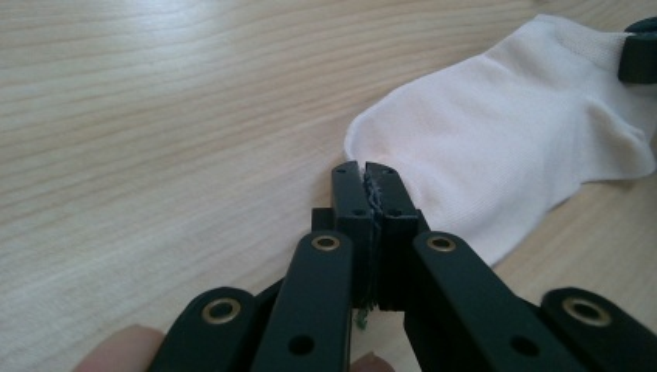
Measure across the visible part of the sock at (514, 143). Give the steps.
Real size: about 7.8 cm
Edge pixels: (467, 61), (551, 207)
Apparent size = sqrt((551 - 467)^2 + (207 - 61)^2) = 168 px
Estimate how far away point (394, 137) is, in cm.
13.0
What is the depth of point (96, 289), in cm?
9.1
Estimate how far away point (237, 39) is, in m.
0.150
